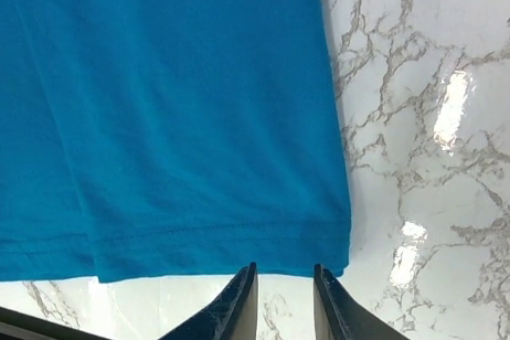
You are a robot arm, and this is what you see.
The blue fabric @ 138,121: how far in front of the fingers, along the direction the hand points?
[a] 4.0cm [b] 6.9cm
b
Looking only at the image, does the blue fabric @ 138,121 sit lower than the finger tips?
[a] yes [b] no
b
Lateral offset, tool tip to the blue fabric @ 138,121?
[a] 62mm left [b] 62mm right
a
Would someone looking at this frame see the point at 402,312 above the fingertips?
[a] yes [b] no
b
